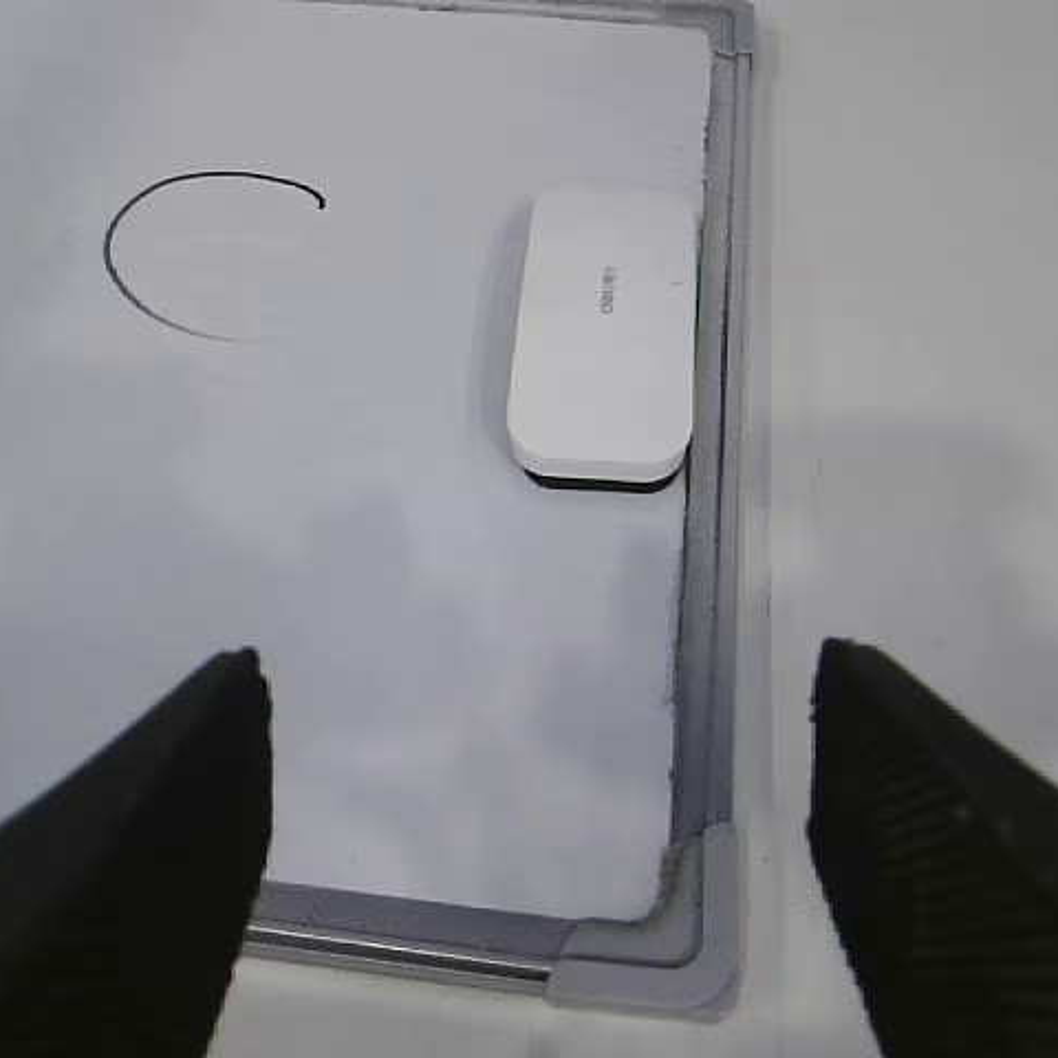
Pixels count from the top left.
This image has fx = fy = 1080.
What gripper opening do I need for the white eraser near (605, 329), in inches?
2.5in
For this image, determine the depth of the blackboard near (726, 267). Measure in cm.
42.9cm, roughly.
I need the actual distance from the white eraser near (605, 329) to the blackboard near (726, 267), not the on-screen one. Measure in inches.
It comes to 2.9in.
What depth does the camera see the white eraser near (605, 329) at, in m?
It's about 0.383m away.
